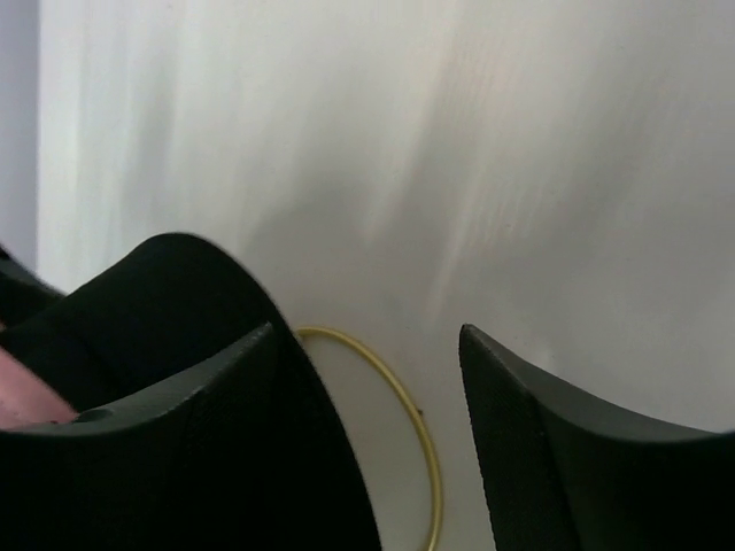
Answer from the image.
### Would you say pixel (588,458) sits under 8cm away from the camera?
Yes

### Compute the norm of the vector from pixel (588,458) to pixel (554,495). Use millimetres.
approx 16mm

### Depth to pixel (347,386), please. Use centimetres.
Roughly 24.4cm.

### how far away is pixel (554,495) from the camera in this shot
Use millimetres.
Maybe 73mm.

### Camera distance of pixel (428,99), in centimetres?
It's 20.1cm away.

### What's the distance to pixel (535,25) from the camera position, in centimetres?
The depth is 16.8cm.

